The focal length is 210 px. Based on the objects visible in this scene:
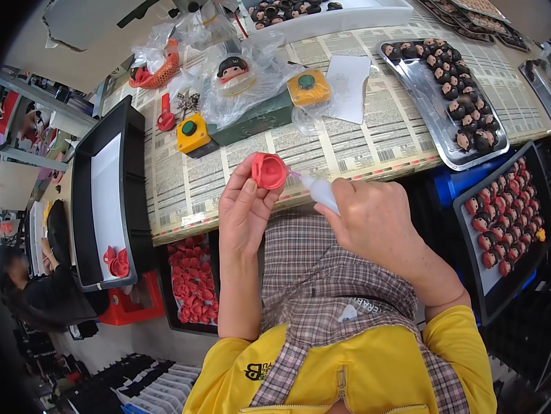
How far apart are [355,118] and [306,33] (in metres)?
0.31

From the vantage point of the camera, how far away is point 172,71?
46.6 cm

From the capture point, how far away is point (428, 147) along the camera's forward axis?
32.6cm

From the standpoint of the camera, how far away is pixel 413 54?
0.33 metres

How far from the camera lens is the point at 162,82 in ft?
1.55

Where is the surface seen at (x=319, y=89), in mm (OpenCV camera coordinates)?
(71, -198, 316)

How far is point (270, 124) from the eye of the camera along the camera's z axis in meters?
0.37

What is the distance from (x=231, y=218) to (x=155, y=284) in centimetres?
124.1

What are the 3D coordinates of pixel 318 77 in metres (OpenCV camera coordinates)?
(0.071, -0.230, 0.323)

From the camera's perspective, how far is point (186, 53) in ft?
1.62

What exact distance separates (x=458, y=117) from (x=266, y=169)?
42.6cm

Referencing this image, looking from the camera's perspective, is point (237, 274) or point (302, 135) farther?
point (302, 135)

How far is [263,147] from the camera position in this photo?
393 mm

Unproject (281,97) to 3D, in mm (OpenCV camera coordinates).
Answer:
(7, -189, 335)

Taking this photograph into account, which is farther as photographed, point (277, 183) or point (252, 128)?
point (252, 128)

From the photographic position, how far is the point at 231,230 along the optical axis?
0.28 meters

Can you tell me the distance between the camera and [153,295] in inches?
45.70

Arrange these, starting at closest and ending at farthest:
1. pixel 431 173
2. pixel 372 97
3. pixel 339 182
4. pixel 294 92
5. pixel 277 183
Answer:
1. pixel 339 182
2. pixel 277 183
3. pixel 294 92
4. pixel 372 97
5. pixel 431 173

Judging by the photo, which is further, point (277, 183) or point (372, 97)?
point (372, 97)

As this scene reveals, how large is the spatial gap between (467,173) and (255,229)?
555mm

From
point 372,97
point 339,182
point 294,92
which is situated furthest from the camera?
point 372,97

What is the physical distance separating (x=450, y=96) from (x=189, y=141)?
56.5 centimetres

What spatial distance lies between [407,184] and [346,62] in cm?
39.7
